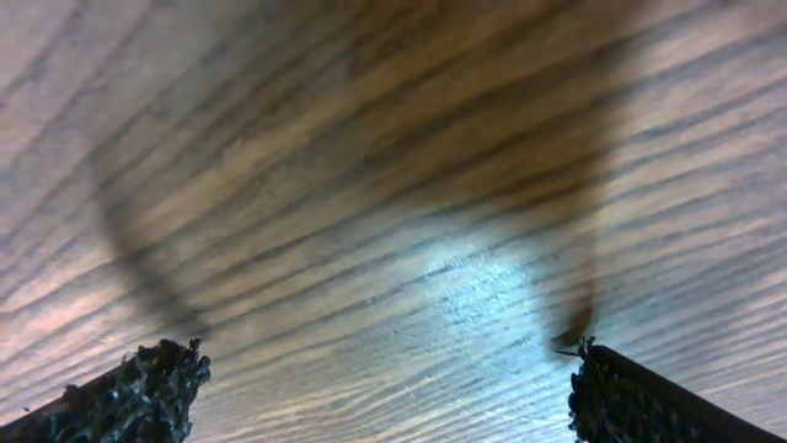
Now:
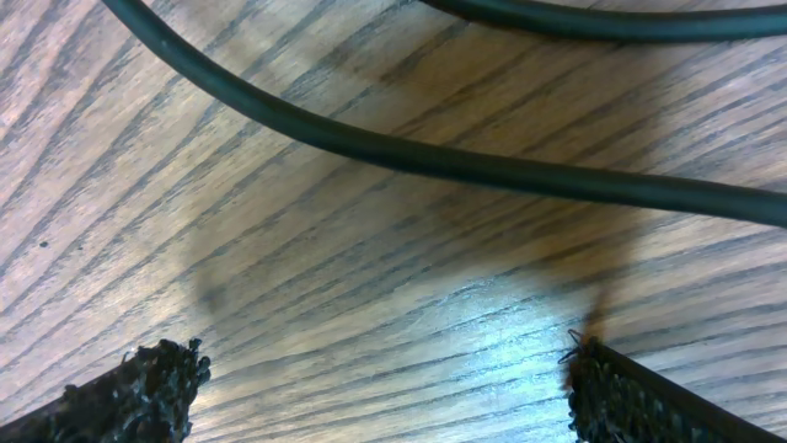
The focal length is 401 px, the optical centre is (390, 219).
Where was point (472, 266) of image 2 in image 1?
[316, 112]
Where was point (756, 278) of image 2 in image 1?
[645, 97]
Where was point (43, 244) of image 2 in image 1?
out of view
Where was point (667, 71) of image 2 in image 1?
out of view
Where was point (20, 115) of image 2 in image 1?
out of view
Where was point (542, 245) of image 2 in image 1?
[395, 73]
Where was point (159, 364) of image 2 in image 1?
on the gripper
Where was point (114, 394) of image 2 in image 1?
on the gripper
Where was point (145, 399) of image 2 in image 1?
on the gripper
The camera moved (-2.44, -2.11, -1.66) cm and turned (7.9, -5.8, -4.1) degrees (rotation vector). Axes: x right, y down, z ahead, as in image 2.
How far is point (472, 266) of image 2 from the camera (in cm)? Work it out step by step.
In image 1: (316, 112)
Lens distortion: small
Without the rotation = (316, 112) rotated by (-7.9, 5.8, 4.1) degrees = (364, 167)
Disparity in x = 364 - 472 = -108 px
Pixels from centre = 364 - 390 = -26 px
Depth = (focal length * move right - pixels from centre * move ahead) / disparity = (401 * (-2.44) - (-26) * (-1.66)) / (-108) = (-978.44 - 43.16) / (-108) = -1021.6 / (-108) = 9.5 cm
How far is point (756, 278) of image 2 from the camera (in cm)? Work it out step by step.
In image 1: (645, 97)
Lens distortion: small
Without the rotation = (645, 97) rotated by (-7.9, 5.8, 4.1) degrees = (704, 169)
Disparity in y = 169 - 278 = -109 px
Pixels from centre = 169 - 219 = -50 px
Depth = (focal length * move down - pixels from centre * move ahead) / disparity = (401 * (-2.11) - (-50) * (-1.66)) / (-109) = (-846.11 - 83) / (-109) = -929.11 / (-109) = 8.5 cm
